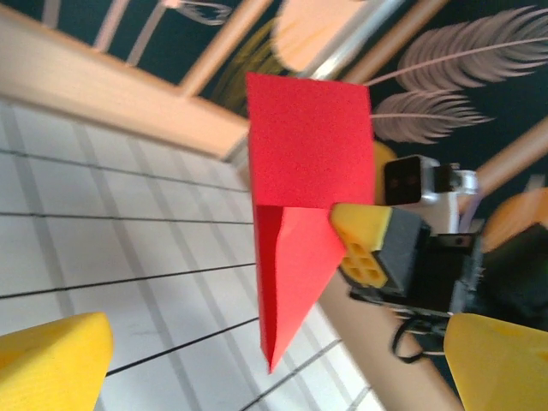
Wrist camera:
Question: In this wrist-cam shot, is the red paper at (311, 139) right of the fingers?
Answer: Yes.

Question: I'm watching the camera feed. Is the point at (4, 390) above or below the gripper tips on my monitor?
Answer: Below.

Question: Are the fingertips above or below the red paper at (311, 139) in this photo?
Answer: Below.

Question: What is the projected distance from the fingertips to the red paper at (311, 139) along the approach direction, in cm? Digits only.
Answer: 16.5

